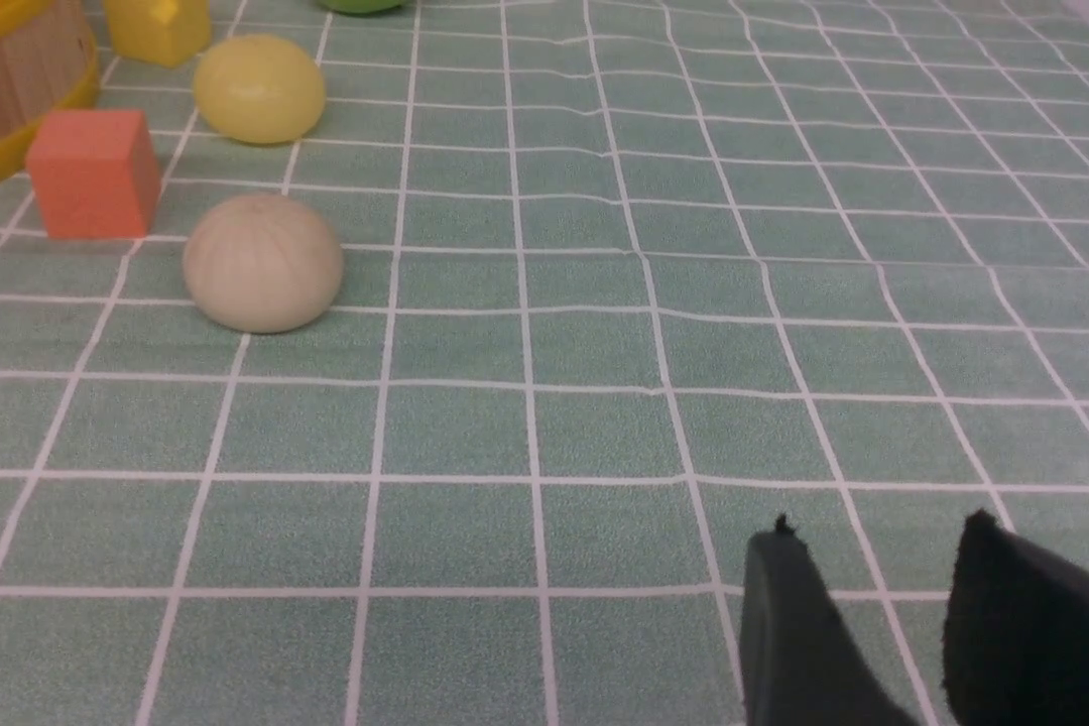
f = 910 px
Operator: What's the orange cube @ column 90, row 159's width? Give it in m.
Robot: 0.048 meters
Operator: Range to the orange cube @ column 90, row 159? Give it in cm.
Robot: 32.9 centimeters
